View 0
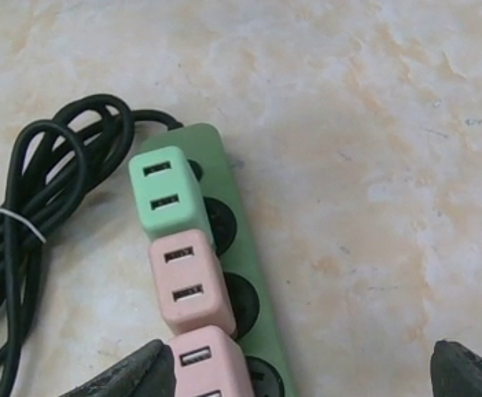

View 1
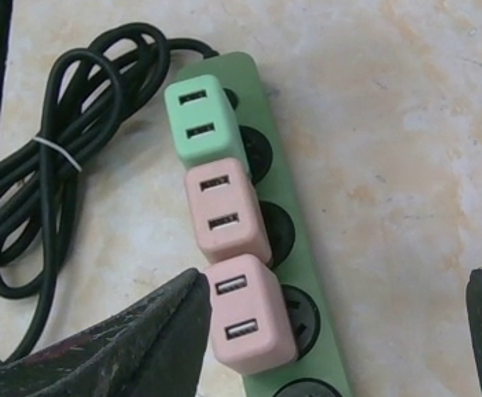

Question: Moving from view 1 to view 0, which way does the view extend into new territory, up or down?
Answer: up

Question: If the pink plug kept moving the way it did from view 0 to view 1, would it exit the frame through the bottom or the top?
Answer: the top

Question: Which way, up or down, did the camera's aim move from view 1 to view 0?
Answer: up

